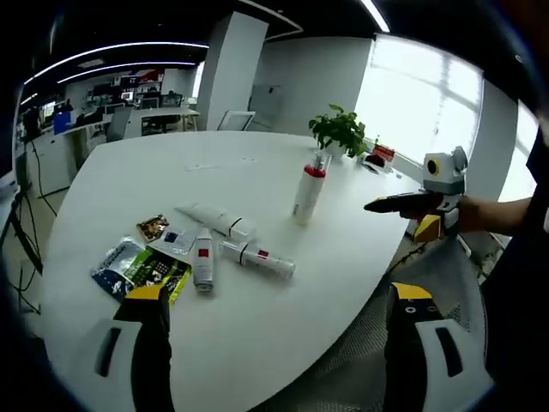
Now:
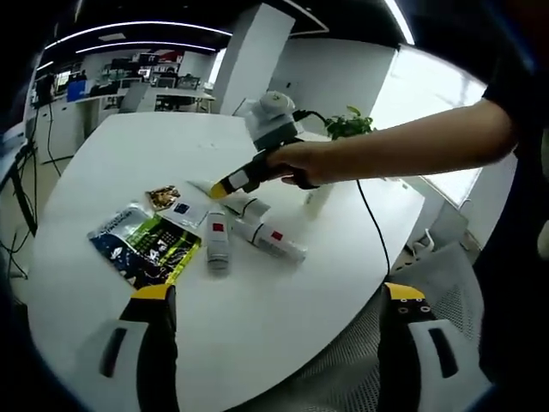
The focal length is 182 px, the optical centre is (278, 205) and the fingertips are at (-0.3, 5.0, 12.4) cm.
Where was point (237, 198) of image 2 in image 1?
[223, 220]
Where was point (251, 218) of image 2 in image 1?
[238, 238]
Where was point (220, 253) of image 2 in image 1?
[205, 278]
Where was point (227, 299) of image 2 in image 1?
[219, 319]
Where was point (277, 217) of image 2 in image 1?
[264, 234]
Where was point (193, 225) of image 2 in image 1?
[183, 252]
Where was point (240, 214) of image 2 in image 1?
[227, 235]
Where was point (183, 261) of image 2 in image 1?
[177, 288]
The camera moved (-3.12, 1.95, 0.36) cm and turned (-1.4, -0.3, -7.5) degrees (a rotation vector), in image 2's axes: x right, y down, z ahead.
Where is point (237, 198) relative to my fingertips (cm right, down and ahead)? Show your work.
Match in image 1: (223, 220)
Lens distortion: too large to triangulate
Estimated depth ≈ 33.8 cm
Right of the camera ≈ -7.9 cm
Down from the camera ≈ -1.3 cm
From the fingertips = (right, down, depth) − fingertips = (-7.9, -1.3, 33.8) − (-0.3, 5.0, 12.4) = (-7.6, -6.3, 21.4) cm
If I closed now, would that point be between the fingertips? no
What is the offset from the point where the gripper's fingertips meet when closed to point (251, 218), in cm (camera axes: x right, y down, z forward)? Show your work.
Match in image 1: (238, 238)
Lens distortion: too large to triangulate
Estimated depth ≈ 30.0 cm
Right of the camera = (x − centre x) × depth / focal length = (251 − 278) × 30.0 / 182 = -4.5 cm
Down from the camera = (y − centre y) × depth / focal length = (218 − 205) × 30.0 / 182 = 2.1 cm
From the fingertips = (right, down, depth) − fingertips = (-4.5, 2.1, 30.0) − (-0.3, 5.0, 12.4) = (-4.2, -2.9, 17.6) cm
If I closed now, would that point be between the fingertips? no
